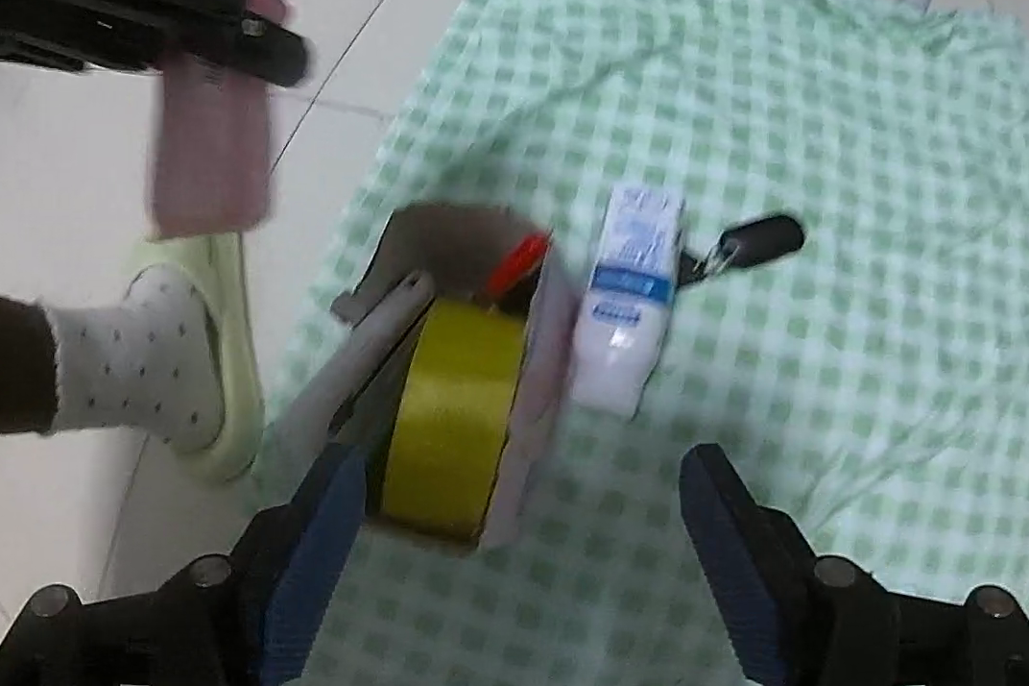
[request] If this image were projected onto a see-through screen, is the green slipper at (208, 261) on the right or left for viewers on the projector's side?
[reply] left
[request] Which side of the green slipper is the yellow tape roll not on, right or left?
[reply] left
